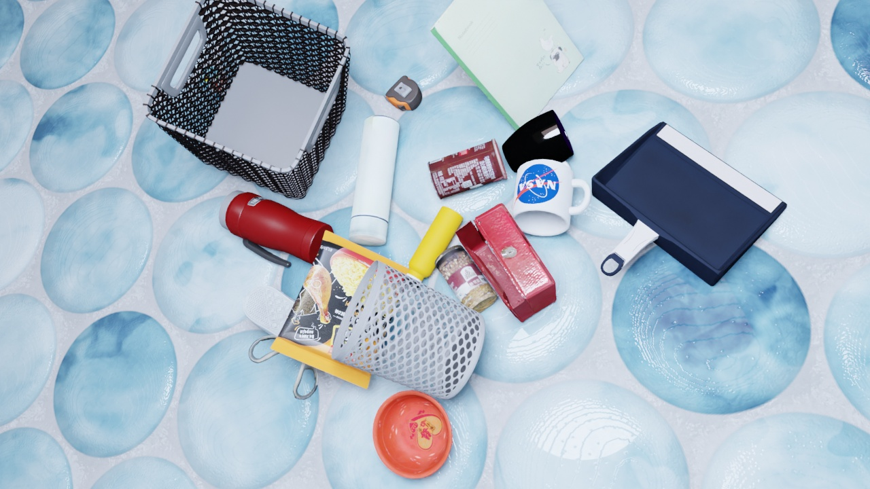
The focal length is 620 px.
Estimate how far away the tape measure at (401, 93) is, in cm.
115.9
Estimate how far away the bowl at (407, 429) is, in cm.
95.9
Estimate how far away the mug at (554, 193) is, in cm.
98.5
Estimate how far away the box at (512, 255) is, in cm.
96.5
